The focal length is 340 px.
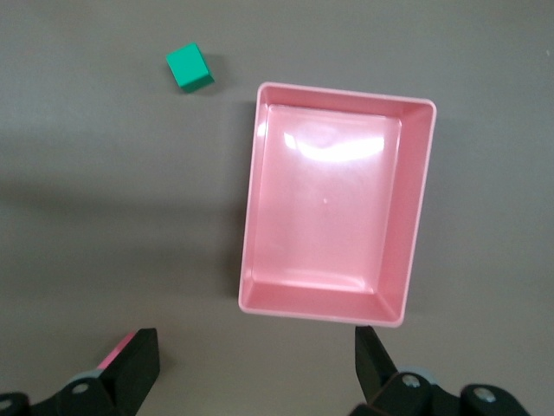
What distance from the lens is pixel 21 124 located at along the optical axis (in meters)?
0.548

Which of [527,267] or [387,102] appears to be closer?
[387,102]

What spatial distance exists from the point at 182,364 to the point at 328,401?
0.908 feet

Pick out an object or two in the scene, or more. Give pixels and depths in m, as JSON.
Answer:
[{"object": "bin", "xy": [346, 93], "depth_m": 0.450}]

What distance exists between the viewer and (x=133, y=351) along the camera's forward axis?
126 millimetres

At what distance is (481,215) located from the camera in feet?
1.842

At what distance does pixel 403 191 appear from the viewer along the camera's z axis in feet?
1.695

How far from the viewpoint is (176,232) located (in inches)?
22.49

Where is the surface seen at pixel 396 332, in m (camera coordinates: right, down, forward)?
(0.208, 0.218, 0.593)

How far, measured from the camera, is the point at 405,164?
51.8 cm

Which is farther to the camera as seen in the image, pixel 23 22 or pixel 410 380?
pixel 23 22

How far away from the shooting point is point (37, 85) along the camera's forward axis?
0.539 m

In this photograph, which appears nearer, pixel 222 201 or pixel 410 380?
pixel 410 380

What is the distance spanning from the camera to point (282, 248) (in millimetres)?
576

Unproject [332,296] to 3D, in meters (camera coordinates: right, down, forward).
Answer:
(0.090, 0.146, 0.558)

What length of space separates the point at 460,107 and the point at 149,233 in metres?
0.555

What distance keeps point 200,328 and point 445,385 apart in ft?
1.500

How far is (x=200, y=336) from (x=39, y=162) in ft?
1.327
